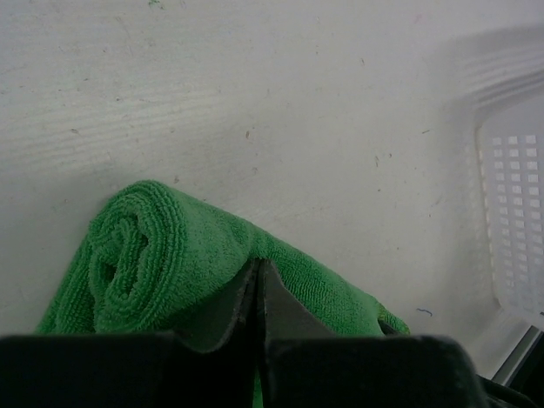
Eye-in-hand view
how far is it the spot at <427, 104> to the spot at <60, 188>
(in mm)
252 mm
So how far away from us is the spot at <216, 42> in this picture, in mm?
164 mm
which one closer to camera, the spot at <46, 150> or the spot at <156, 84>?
The spot at <46, 150>
